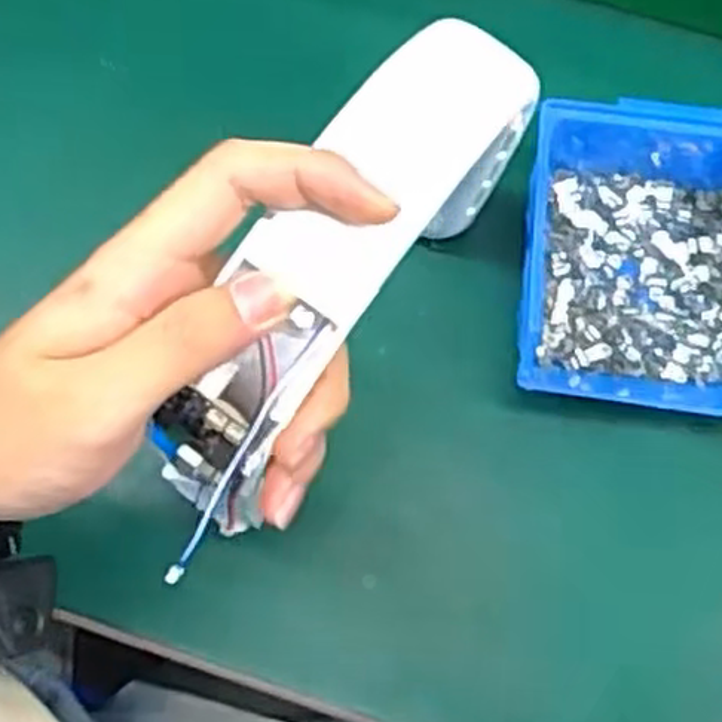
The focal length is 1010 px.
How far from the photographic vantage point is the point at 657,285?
50.1 cm

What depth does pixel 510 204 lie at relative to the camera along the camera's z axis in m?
0.514

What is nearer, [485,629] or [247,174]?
[247,174]

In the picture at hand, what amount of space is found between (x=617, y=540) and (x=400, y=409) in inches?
4.75

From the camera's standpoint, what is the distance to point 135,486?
1.603 ft

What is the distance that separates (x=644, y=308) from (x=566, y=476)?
90mm

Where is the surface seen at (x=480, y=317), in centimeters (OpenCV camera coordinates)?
(6.0, -2.2, 50.5)

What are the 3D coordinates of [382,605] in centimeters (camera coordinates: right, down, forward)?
(1.0, 11.1, 46.6)

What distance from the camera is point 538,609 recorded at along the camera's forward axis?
18.76 inches

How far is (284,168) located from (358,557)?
0.240 metres

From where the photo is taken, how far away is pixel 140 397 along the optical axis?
0.284 m

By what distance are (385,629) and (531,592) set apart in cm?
7.2

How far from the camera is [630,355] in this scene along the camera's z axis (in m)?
0.483

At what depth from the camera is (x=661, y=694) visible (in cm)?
46.6

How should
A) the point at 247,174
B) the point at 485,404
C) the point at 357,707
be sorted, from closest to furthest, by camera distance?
the point at 247,174
the point at 357,707
the point at 485,404

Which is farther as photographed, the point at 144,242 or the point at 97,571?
the point at 97,571

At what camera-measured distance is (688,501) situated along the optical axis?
49.1cm

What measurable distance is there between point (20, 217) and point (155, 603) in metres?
0.215

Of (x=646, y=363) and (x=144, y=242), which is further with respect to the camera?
(x=646, y=363)

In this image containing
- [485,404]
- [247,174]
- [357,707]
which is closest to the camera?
[247,174]

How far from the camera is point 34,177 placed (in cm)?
53.0

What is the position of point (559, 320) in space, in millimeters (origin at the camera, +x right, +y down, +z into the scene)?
(96, -20, 488)

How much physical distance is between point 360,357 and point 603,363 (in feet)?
0.383
